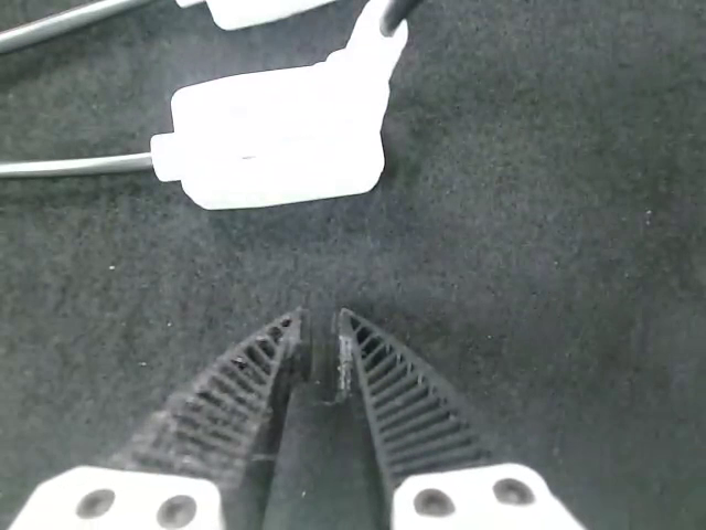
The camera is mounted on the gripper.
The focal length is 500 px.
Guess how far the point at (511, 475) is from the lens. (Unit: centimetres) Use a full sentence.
The point at (511, 475) appears at a camera distance of 7.7 centimetres.
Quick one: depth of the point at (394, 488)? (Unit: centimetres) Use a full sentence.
In this image, the depth of the point at (394, 488) is roughly 7.8 centimetres.
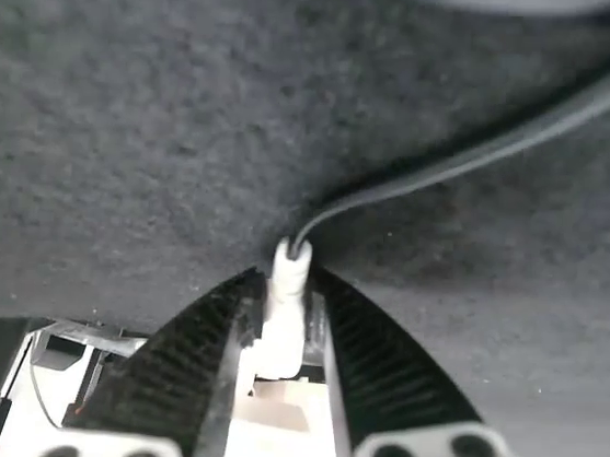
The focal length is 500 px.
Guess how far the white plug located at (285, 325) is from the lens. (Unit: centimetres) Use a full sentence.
The white plug located at (285, 325) appears at a camera distance of 12.9 centimetres.
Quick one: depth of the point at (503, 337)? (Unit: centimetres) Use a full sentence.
In this image, the depth of the point at (503, 337) is roughly 14.1 centimetres.
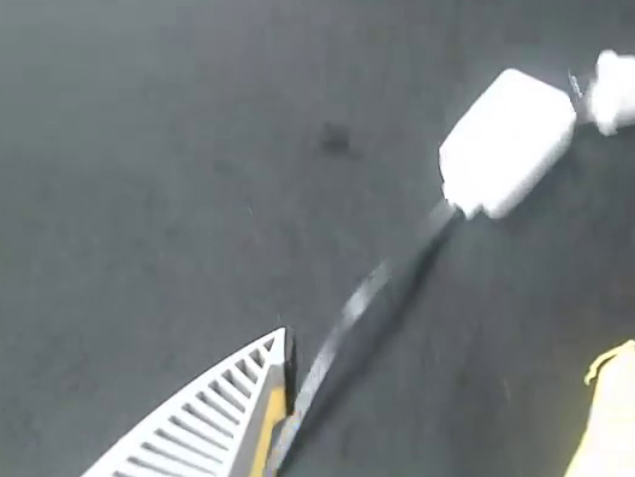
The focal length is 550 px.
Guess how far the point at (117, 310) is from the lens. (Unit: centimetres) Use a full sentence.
The point at (117, 310) appears at a camera distance of 22.3 centimetres.
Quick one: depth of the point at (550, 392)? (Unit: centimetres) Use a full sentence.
In this image, the depth of the point at (550, 392) is roughly 18.1 centimetres.
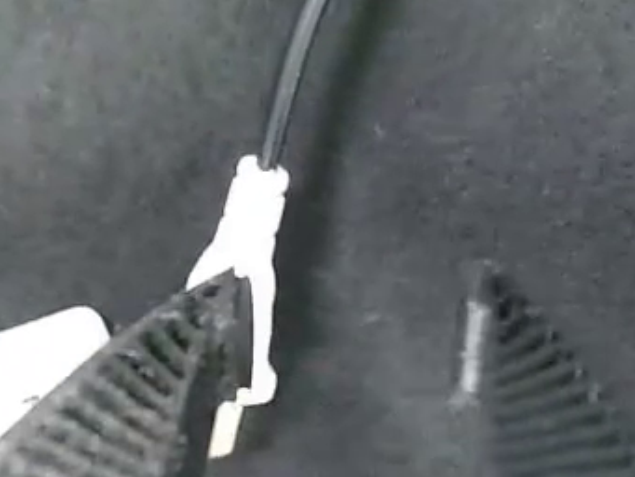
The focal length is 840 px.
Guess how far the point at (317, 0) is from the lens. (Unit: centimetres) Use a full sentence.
The point at (317, 0) appears at a camera distance of 13.3 centimetres.
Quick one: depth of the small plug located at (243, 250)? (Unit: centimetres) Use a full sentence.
In this image, the depth of the small plug located at (243, 250) is roughly 13.5 centimetres.
